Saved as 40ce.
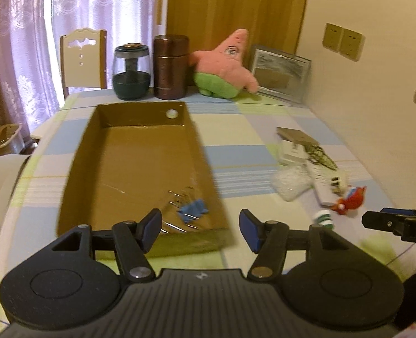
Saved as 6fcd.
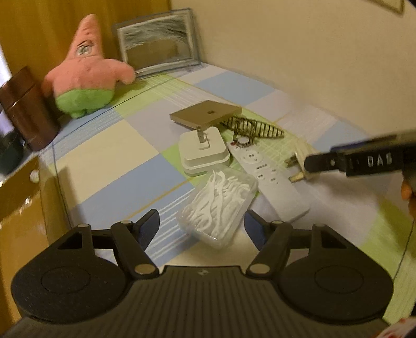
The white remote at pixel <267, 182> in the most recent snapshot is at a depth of twenty-two centimetres.
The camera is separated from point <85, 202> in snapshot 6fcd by twenty-four centimetres.
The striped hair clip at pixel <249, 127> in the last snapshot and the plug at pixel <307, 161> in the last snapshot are thirteen centimetres apart.
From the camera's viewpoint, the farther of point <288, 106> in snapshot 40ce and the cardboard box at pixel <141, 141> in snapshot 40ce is point <288, 106> in snapshot 40ce.
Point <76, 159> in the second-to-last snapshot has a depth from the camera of twenty-eight centimetres.
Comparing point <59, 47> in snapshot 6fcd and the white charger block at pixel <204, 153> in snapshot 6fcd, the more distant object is point <59, 47> in snapshot 6fcd.
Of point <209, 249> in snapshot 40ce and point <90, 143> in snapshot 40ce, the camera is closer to point <209, 249> in snapshot 40ce.
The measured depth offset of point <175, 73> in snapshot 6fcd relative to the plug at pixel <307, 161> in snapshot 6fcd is twenty-nine centimetres.
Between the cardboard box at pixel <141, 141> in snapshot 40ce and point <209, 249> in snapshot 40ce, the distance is twenty-eight centimetres.
